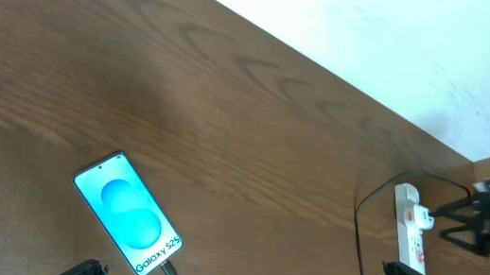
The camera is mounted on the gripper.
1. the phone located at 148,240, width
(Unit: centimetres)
6.7 centimetres
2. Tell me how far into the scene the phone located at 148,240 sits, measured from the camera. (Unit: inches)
15.0 inches
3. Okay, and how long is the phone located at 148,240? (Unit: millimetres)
148 millimetres
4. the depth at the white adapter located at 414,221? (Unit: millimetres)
637 millimetres
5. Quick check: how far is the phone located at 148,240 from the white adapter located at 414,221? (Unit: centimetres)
54.2 centimetres
